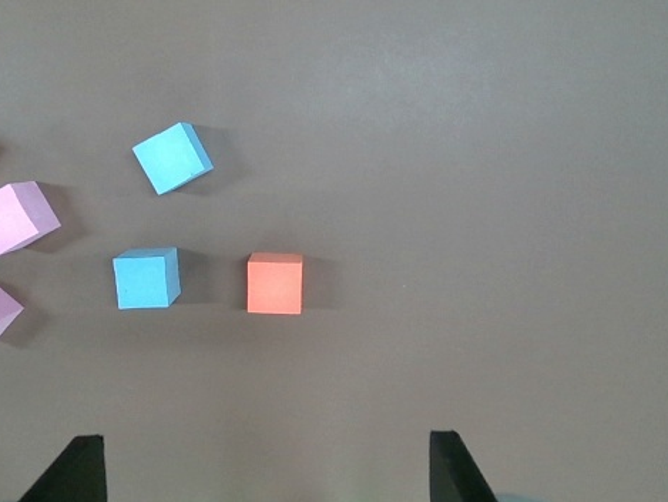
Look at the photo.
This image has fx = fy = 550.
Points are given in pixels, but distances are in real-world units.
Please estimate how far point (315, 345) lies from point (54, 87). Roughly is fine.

roughly 44 centimeters

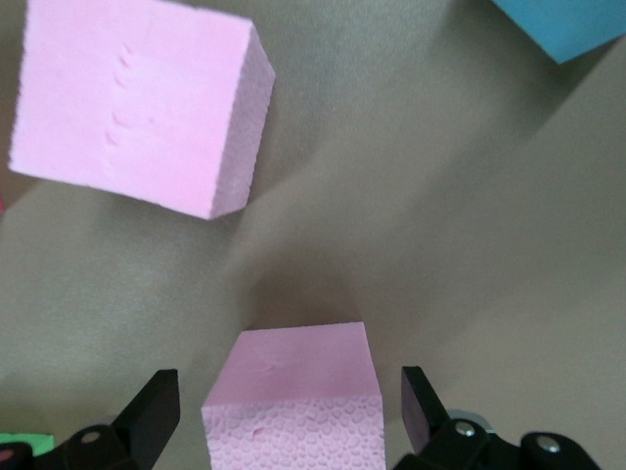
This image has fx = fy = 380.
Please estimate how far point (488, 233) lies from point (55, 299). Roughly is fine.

roughly 21 centimeters

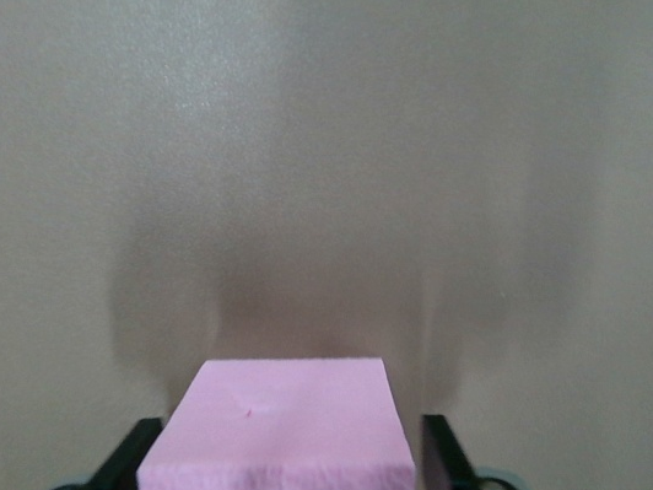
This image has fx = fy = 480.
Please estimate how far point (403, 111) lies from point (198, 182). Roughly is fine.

roughly 7 centimeters

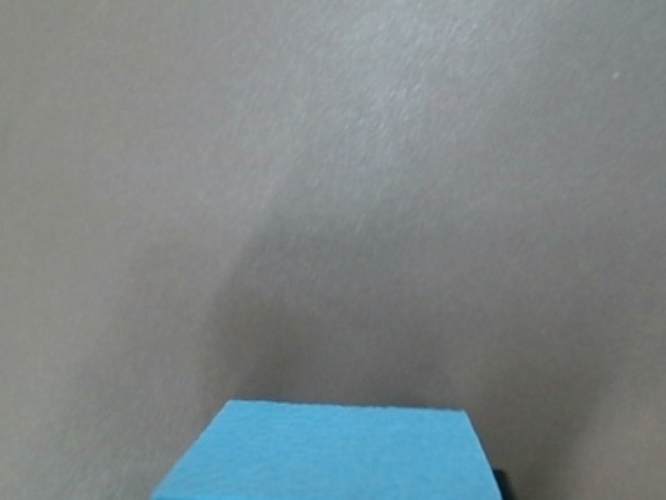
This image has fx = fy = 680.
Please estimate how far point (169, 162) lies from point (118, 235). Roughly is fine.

roughly 2 centimeters

